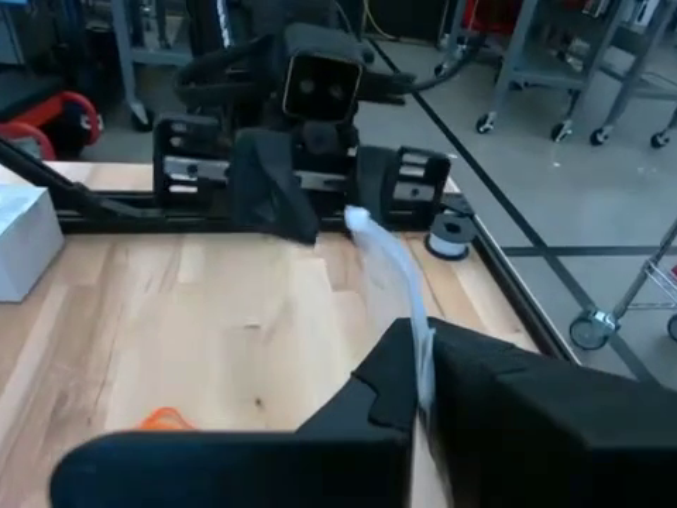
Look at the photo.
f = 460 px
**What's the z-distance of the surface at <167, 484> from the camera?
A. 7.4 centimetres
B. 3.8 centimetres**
B

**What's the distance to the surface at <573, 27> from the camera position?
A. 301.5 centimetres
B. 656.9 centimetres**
A

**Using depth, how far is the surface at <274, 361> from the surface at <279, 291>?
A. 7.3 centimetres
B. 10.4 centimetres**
B

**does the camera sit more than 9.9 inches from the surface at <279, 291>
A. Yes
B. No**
A

